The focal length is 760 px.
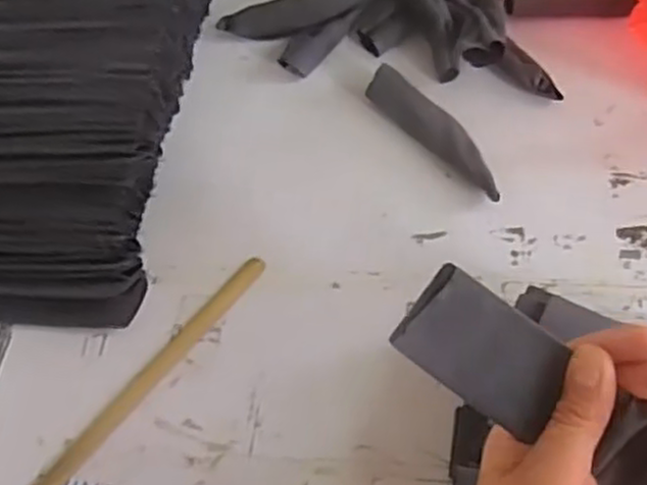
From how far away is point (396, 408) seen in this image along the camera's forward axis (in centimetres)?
49.8

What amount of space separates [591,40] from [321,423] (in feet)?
1.323

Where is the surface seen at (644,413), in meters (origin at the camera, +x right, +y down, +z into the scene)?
(0.133, 0.071, 0.305)

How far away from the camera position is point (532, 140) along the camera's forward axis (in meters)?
0.598

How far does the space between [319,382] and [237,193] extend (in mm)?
167

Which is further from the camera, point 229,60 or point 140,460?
point 229,60

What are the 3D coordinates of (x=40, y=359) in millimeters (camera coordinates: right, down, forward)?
(-189, 78, 551)

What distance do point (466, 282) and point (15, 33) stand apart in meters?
0.410

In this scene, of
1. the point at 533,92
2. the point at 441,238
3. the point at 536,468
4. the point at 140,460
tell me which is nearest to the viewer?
the point at 536,468

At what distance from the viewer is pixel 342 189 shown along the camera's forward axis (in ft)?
1.913

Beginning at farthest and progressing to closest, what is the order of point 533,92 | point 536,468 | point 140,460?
1. point 533,92
2. point 140,460
3. point 536,468

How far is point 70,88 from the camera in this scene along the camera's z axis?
55.0 centimetres

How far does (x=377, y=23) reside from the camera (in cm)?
66.0

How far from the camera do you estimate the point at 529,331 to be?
1.051 ft

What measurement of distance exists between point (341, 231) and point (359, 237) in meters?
0.015

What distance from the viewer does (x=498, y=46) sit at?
0.570 m

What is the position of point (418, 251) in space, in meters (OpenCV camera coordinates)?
(0.071, 0.006, 0.555)

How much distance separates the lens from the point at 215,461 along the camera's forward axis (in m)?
0.498

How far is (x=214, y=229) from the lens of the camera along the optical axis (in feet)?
1.915

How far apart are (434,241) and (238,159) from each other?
17.2cm

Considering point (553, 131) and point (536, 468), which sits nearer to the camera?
point (536, 468)

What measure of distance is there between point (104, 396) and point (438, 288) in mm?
290

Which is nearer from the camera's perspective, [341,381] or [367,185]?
[341,381]
